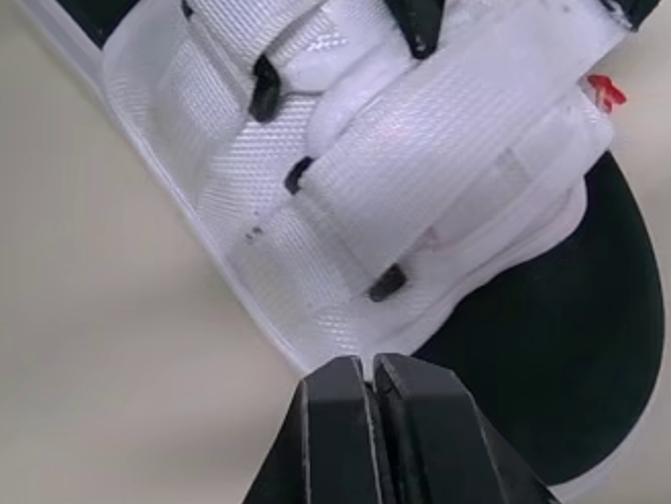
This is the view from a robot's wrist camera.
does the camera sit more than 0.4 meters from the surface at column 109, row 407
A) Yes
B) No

B)

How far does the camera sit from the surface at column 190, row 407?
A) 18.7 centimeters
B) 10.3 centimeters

A)

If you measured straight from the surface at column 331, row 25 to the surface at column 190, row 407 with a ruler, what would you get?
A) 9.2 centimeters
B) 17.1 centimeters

A)

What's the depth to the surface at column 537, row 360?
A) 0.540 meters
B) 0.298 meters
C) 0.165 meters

C)

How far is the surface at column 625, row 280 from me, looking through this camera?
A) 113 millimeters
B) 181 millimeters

B)

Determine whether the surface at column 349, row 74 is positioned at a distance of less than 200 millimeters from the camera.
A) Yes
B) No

A)

